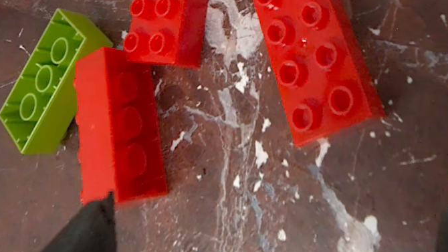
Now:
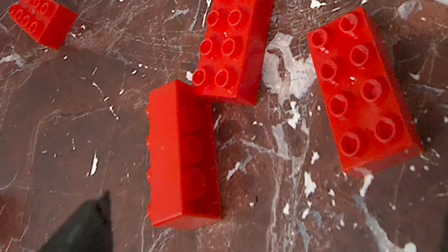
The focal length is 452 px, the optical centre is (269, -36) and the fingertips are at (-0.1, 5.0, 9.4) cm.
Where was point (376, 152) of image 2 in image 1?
[332, 126]
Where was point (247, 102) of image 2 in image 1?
[188, 65]
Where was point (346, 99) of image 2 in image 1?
[298, 65]
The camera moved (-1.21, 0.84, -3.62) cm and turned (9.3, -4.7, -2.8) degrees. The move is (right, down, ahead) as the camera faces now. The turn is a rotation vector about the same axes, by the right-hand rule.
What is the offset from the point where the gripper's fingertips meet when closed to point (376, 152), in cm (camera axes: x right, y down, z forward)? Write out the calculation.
In image 1: (332, 126)
Lens distortion: small
Without the rotation = (332, 126) rotated by (-9.3, 4.7, 2.8) degrees = (366, 222)
Shift in y = 222 - 152 = 70 px
Pixels from centre = 222 - (-36) = 258 px
Depth = (focal length * move down - pixels from centre * move ahead) / shift = (452 * 0.84 - 258 * (-3.62)) / 70 = (379.68 - (-933.96)) / 70 = 1313.64 / 70 = 18.8 cm
Right of the camera ≈ 4.4 cm
Down from the camera ≈ 7.3 cm
From the fingertips = (right, down, depth) - fingertips = (4.4, 7.3, 18.8) - (-0.1, 5.0, 9.4) = (4.5, 2.3, 9.4) cm
Would closing now pinch that exact spot? no
